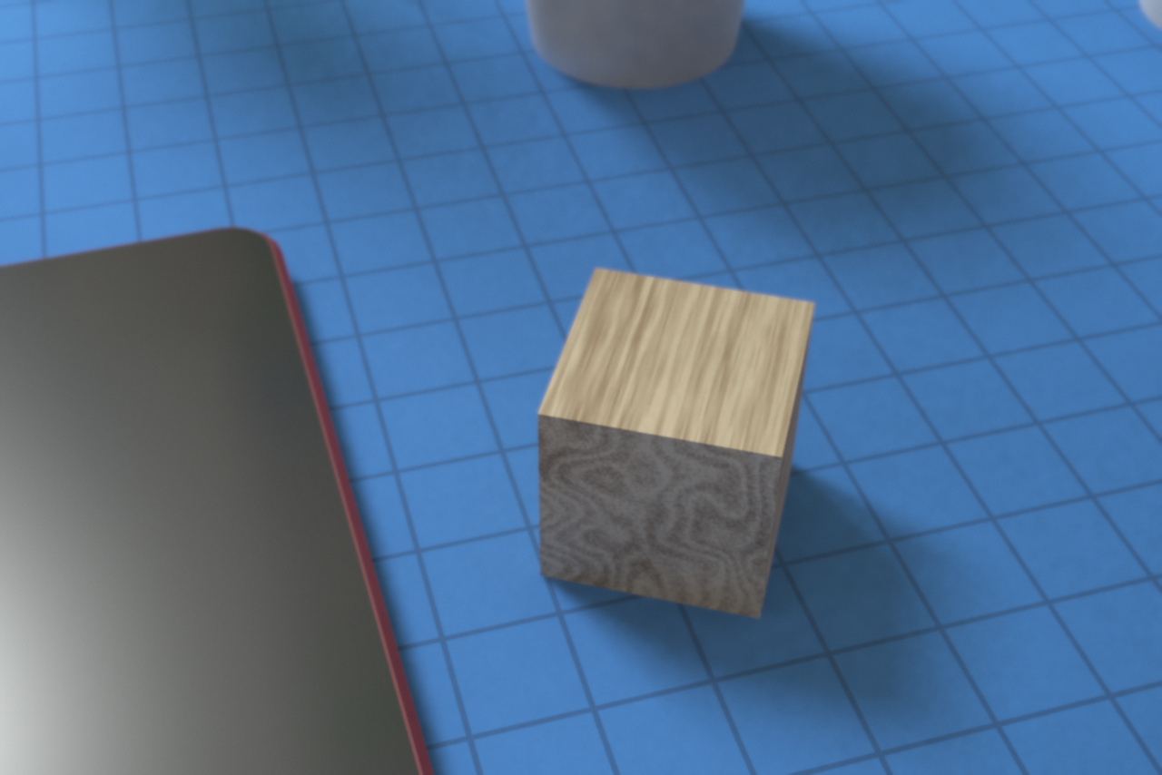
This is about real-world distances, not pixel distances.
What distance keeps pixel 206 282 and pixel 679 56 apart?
0.406 ft

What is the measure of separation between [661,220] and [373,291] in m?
0.061

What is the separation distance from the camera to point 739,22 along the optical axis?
355 mm

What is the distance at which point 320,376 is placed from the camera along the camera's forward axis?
27.3cm

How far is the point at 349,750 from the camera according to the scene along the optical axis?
20.4 centimetres

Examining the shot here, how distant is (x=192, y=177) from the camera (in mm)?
319

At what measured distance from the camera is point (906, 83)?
0.349 meters

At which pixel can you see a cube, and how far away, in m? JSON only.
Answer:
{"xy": [671, 440], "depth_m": 0.212}

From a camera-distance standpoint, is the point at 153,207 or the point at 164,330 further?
the point at 153,207

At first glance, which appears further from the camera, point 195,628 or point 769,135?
point 769,135

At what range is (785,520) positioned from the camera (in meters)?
0.248

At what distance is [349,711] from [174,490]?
2.09 inches

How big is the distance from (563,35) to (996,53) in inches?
4.09

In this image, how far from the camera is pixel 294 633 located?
0.219m

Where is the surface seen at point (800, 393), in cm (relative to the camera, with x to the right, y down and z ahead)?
(3.4, 0.1, 23.9)

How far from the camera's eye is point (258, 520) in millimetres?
235

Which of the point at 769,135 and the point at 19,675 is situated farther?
the point at 769,135

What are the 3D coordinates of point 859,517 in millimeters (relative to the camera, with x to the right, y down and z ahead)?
(46, 21, 248)
